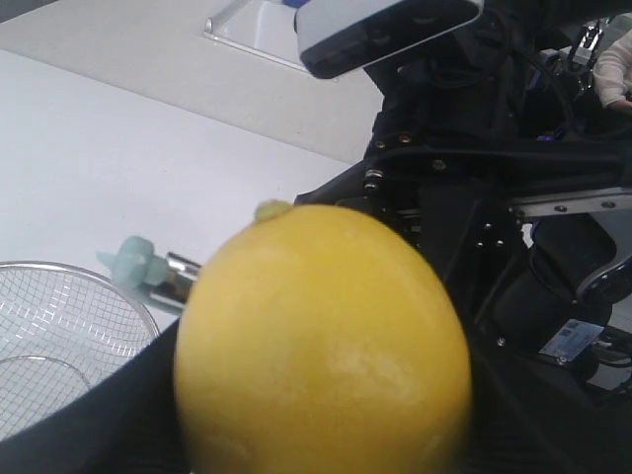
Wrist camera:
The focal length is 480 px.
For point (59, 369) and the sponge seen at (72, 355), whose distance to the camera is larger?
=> Sponge not visible.
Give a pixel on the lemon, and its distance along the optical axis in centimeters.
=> (322, 341), 7.6 cm
